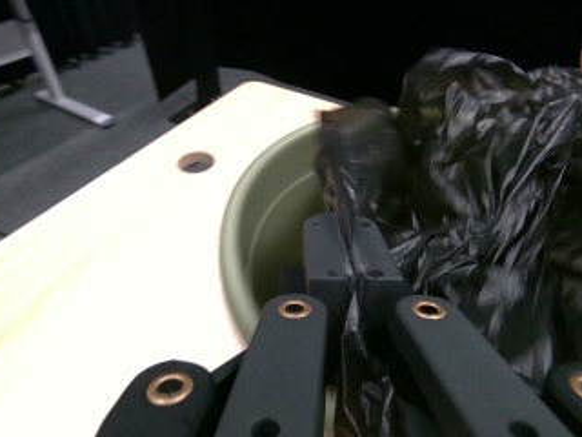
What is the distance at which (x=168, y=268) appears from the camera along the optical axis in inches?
16.06

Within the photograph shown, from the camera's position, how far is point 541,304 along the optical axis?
110 mm

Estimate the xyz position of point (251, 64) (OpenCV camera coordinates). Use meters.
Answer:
(-0.166, -0.658, 1.687)

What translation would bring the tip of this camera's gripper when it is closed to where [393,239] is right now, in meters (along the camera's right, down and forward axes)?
(0.022, 0.001, 0.024)

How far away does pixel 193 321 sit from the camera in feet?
1.197

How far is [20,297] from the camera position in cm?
37.9

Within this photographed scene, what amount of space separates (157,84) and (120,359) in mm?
1452

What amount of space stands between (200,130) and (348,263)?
21.57 inches

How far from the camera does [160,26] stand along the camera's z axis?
1.453m

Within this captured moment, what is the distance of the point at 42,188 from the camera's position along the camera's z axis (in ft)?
4.853

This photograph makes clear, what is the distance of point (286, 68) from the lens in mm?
1594

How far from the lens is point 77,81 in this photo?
2.102 metres

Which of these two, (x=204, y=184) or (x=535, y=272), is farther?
(x=204, y=184)

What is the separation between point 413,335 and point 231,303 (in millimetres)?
91

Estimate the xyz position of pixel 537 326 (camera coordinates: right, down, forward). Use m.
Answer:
(0.068, 0.030, 0.105)

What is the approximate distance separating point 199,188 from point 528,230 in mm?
424

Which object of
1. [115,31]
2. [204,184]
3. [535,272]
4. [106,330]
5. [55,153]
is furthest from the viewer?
[115,31]

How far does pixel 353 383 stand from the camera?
0.079 metres

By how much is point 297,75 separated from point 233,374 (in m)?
1.633

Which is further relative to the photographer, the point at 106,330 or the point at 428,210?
the point at 106,330

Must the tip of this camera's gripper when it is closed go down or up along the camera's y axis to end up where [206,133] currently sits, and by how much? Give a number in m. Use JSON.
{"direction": "up", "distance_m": 0.133}

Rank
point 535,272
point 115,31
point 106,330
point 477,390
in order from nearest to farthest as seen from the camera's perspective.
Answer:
point 477,390
point 535,272
point 106,330
point 115,31

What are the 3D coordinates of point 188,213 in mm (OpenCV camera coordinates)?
(-120, -5, 466)

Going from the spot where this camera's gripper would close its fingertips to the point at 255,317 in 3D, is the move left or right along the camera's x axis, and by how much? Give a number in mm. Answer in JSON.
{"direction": "left", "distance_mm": 25}

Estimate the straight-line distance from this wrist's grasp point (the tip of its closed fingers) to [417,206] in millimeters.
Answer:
49

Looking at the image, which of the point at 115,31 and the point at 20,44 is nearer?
the point at 20,44

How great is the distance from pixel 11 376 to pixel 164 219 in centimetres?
20.2
